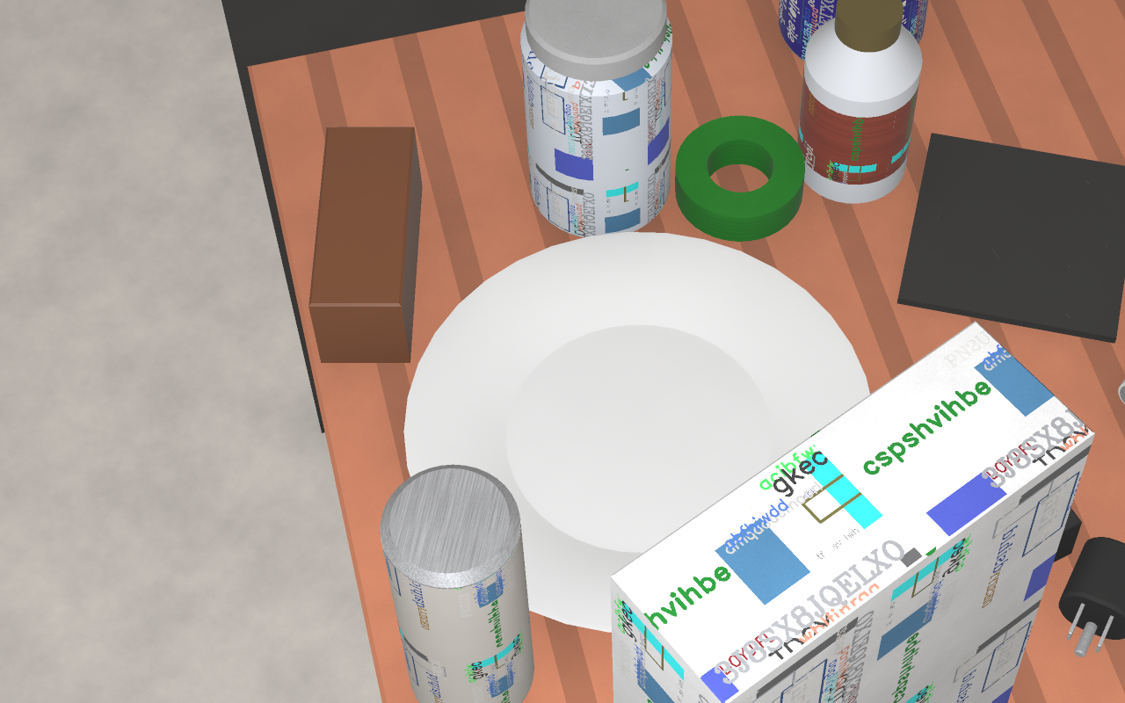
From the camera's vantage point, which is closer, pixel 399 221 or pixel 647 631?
pixel 647 631

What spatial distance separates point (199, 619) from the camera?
1871 millimetres

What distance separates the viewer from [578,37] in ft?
3.188

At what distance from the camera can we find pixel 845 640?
717mm

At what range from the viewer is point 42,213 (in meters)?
2.110

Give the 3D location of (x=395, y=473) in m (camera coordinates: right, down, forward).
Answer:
(-0.075, 0.055, 1.006)

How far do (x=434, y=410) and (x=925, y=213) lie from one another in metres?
0.257

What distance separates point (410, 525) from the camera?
2.750ft

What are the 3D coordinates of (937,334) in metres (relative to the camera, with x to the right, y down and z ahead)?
(0.174, -0.008, 1.038)

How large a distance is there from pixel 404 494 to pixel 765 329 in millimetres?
248

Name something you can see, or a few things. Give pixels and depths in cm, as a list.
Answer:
- tile [1019,238]: 106.2 cm

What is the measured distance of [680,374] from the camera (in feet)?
3.365

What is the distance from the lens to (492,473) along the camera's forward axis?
99.6 cm

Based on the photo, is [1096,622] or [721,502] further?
[1096,622]

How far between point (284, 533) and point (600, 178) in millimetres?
951

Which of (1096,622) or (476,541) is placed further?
(1096,622)

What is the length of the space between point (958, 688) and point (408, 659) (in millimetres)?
222

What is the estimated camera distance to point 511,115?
1.118 m
